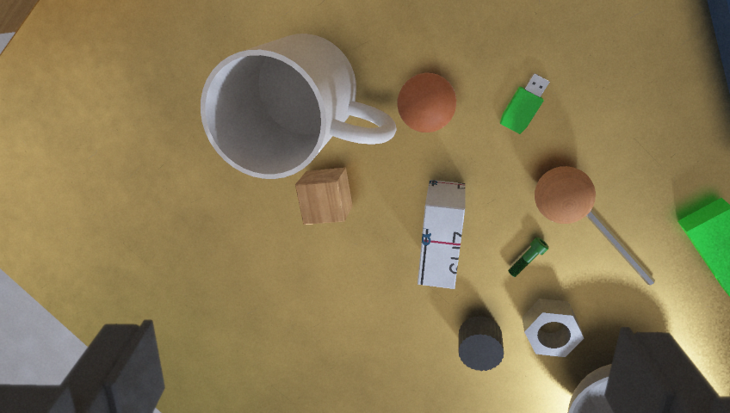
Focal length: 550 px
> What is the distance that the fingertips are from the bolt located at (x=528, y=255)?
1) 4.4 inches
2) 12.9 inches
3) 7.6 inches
2
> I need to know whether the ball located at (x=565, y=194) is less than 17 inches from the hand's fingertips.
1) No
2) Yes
2
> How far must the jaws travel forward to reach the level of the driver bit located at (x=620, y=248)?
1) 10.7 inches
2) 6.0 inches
1
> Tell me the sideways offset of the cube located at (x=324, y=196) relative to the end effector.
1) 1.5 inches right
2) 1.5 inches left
2
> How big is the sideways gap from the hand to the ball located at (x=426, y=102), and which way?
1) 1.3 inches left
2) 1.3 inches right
2
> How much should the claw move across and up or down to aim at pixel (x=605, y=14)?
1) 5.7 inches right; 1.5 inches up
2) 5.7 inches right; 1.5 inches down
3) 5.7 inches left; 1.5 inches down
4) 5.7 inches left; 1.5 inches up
1
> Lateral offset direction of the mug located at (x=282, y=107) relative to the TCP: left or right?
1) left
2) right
1
